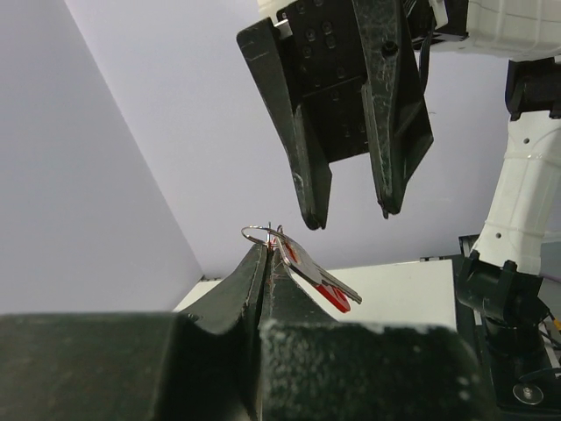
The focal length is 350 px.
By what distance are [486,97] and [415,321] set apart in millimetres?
419

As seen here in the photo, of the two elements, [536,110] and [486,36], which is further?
[536,110]

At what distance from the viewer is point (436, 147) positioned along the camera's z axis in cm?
68.4

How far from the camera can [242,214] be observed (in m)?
0.934

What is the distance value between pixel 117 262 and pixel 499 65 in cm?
88.8

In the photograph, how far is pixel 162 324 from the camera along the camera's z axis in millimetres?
33

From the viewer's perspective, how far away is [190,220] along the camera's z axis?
3.331ft

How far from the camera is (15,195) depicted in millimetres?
656

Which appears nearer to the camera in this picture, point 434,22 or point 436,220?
point 434,22

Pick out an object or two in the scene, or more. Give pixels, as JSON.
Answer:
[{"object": "key", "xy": [317, 279]}]

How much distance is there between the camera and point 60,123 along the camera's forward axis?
2.474ft

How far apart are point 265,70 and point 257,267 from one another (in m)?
0.125

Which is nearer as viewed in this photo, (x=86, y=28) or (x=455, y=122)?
(x=455, y=122)

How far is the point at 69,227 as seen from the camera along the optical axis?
2.427 ft

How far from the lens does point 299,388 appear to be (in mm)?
29

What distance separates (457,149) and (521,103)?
271 mm

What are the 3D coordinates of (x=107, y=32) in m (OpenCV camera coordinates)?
(-0.413, -0.440, 0.822)

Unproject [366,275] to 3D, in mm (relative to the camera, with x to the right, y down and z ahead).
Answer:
(195, 136, 762)
